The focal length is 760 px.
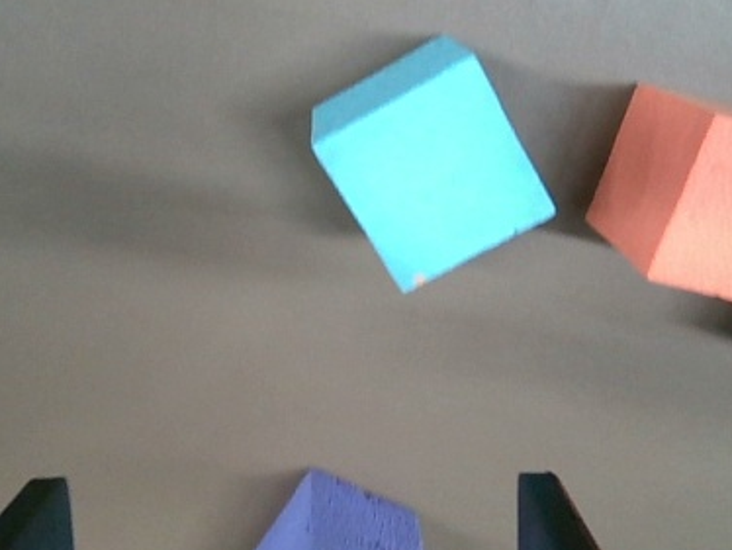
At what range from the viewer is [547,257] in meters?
0.323

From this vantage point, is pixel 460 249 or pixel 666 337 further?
pixel 666 337

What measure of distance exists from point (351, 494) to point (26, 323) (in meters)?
0.165

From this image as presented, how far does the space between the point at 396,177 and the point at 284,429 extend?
0.510 ft

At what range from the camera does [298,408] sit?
347mm

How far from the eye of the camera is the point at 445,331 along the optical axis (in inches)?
13.17

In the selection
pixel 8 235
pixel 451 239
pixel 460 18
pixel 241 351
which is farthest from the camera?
pixel 241 351

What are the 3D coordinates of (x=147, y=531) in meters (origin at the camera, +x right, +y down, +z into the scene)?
(-0.105, 0.122, 0.372)

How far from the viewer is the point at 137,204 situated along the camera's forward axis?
0.304 metres

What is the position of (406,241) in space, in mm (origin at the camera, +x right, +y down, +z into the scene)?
(13, -11, 253)

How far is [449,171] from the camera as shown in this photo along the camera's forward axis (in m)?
0.244

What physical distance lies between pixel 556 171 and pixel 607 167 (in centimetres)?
2.0

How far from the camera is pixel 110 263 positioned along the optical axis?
1.028 feet

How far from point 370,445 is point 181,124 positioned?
17.0 cm

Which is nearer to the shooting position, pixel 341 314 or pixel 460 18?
pixel 460 18

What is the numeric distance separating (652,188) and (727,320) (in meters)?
0.105

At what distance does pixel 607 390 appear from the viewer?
351mm

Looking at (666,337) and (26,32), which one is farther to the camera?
(666,337)

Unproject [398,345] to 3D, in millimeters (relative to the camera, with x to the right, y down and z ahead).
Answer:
(14, 30, 336)

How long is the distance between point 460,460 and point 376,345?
74 millimetres

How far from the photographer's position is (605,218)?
29.8cm

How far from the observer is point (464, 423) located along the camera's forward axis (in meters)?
0.355

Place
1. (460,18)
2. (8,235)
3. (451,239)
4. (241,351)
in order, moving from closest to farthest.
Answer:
(451,239) → (460,18) → (8,235) → (241,351)
